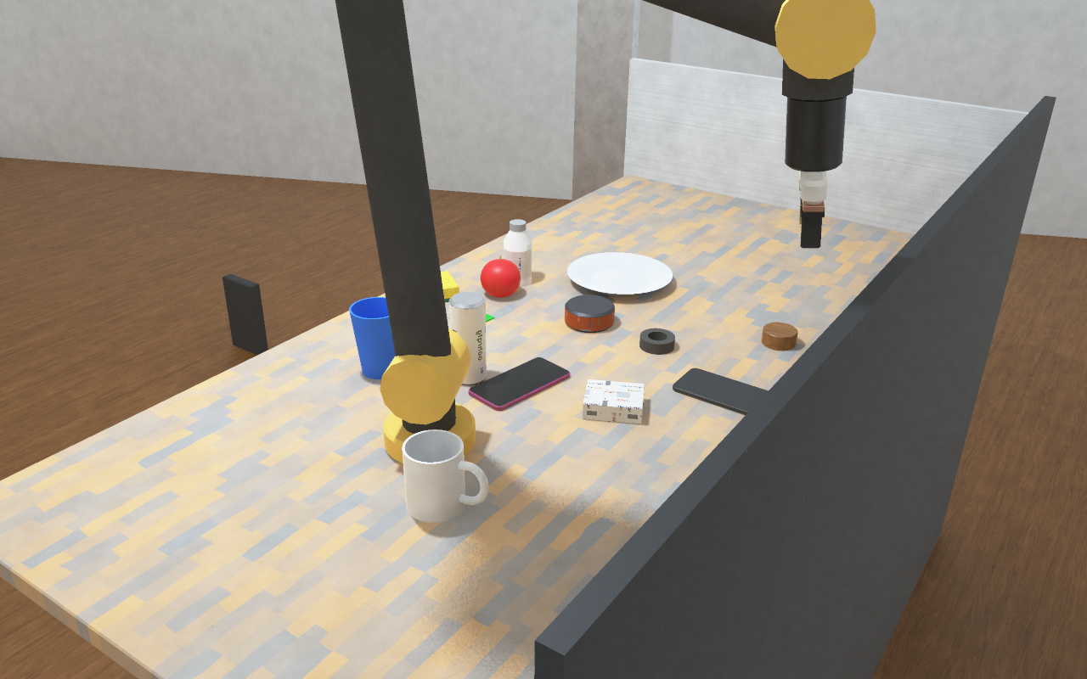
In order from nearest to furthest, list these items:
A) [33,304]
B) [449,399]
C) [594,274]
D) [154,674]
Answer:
1. [154,674]
2. [449,399]
3. [594,274]
4. [33,304]

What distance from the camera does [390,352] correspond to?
4.597ft

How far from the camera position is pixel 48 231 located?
393.7 centimetres

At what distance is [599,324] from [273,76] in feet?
11.045

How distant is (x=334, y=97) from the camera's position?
4.378 metres

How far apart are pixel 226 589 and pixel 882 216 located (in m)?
1.574

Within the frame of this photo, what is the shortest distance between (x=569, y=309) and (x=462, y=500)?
0.529 metres

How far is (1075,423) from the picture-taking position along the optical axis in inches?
106.25

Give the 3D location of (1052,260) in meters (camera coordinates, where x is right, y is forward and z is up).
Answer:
(2.071, 3.796, 0.320)

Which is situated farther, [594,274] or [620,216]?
[620,216]

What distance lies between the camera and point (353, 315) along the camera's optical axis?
53.91 inches

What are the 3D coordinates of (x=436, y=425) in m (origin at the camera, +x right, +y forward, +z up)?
(-0.140, 1.215, -0.112)

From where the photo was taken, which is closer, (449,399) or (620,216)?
(449,399)

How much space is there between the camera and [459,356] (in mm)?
1214

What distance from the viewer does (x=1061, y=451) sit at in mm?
2569

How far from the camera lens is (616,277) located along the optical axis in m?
1.762

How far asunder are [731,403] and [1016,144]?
63.8 cm
